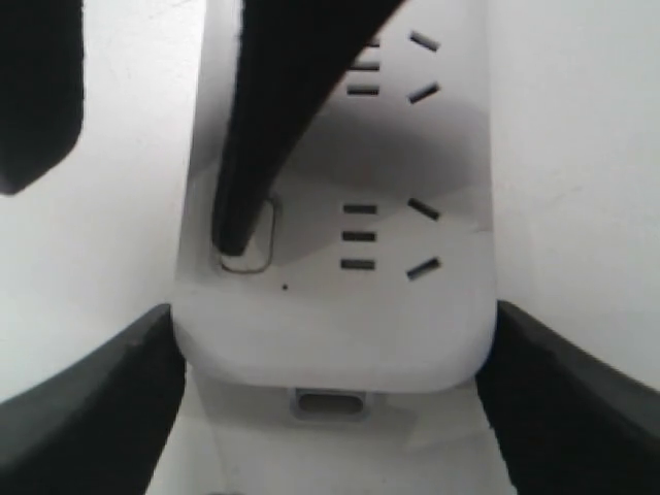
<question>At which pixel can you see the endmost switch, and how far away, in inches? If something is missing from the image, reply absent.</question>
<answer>(264, 253), 4.0 inches</answer>
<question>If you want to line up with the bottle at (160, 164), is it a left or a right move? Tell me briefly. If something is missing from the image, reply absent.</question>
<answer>absent</answer>
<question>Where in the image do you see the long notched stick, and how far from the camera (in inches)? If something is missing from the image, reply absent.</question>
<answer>absent</answer>
